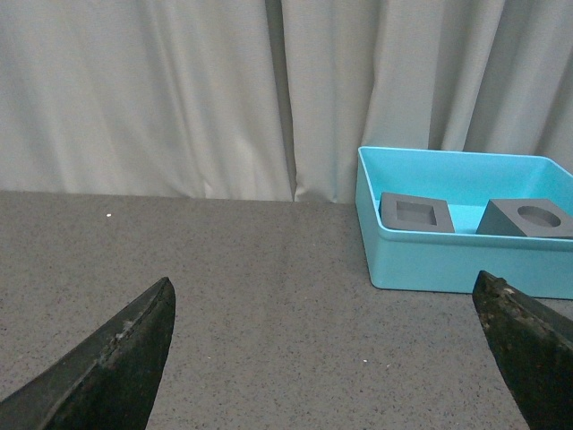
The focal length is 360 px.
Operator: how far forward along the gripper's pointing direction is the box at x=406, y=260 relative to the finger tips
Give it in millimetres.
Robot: About 269 mm.
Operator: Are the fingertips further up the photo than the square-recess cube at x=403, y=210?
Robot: No.
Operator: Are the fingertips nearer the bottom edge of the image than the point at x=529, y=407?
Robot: No.
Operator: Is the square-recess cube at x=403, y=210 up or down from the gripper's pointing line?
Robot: Down.
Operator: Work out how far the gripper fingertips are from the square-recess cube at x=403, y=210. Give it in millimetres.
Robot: About 416 mm.
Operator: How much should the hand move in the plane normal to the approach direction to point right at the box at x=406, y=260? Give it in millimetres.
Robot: Right 136 mm; down 190 mm.
